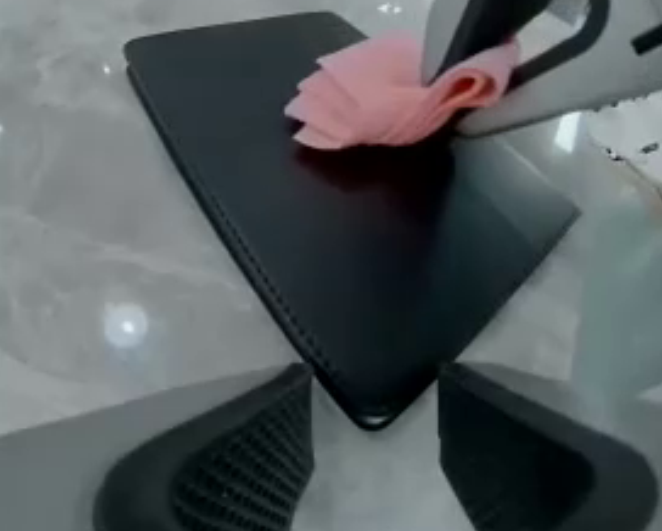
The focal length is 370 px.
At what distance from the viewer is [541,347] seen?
0.132 meters

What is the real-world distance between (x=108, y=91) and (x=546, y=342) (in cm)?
24.0

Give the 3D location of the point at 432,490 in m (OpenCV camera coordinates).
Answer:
(0.028, 0.069, 0.104)

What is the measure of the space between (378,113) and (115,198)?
0.112 m

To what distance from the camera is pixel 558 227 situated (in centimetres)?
14.2

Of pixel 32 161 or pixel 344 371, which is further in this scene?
pixel 32 161

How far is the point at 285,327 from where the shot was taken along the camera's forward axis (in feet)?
0.396

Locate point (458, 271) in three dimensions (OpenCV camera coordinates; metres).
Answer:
(0.046, 0.003, 0.131)

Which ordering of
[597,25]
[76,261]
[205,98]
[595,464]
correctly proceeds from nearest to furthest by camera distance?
1. [595,464]
2. [597,25]
3. [76,261]
4. [205,98]

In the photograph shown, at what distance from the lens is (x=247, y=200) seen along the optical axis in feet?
0.450

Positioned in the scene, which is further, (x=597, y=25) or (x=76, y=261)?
(x=76, y=261)

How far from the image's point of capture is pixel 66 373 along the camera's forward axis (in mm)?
107

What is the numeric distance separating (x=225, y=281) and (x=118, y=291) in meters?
0.038

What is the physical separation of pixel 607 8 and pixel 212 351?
17.4 centimetres

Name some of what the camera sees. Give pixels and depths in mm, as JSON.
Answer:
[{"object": "cloth", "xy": [371, 96], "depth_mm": 138}, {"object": "book", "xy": [332, 218], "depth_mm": 141}]

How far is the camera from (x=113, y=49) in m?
0.185

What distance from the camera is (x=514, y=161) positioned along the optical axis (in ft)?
0.544

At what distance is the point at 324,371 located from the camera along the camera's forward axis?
0.114m
